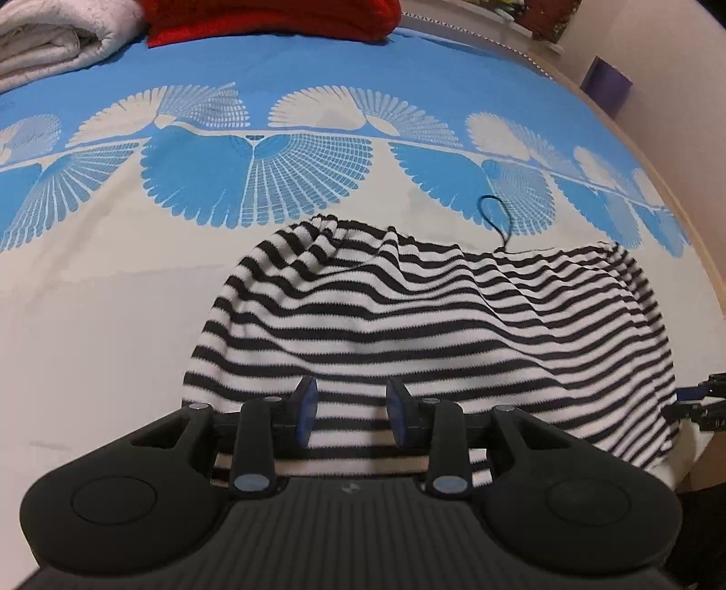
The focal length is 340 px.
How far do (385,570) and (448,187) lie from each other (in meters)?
0.402

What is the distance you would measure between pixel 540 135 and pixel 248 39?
652 millimetres

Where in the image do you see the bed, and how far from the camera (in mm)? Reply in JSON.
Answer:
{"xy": [90, 318], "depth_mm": 210}

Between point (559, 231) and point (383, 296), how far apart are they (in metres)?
0.331

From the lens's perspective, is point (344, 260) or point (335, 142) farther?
point (335, 142)

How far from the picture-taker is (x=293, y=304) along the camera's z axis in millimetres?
213

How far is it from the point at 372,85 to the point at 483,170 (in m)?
0.250

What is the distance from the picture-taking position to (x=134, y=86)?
383mm

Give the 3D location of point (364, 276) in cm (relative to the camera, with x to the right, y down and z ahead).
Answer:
(0.7, -1.8, 22.5)

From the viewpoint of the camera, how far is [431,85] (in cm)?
55.3

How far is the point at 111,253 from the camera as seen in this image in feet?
0.788

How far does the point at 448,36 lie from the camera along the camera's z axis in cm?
83.0

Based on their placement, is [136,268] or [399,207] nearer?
[136,268]

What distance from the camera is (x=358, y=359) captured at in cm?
19.9

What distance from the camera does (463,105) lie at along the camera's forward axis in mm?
533

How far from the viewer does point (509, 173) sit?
1.446 ft

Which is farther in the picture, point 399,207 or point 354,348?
point 399,207

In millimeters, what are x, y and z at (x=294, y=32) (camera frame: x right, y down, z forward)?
(-136, -622, 583)
